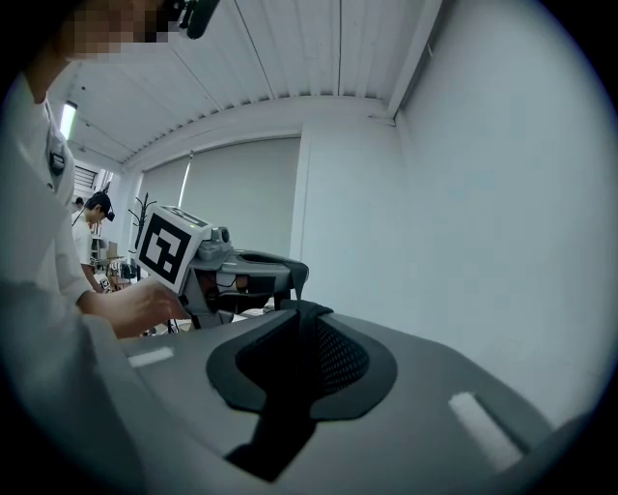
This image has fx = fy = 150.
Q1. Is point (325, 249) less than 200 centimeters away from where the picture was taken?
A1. Yep.

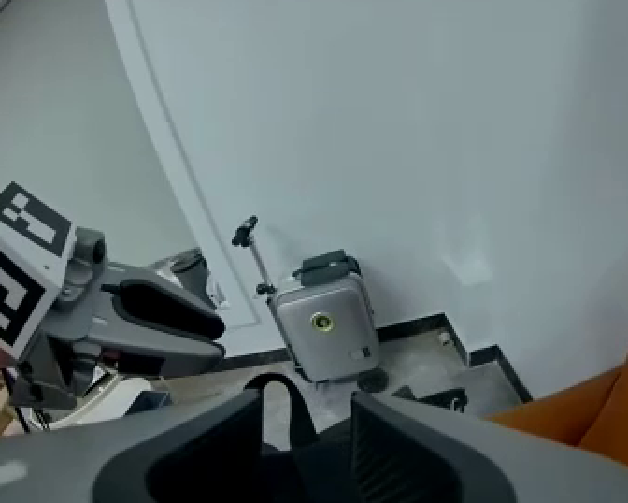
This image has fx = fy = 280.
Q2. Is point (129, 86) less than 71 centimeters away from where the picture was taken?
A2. Nope.

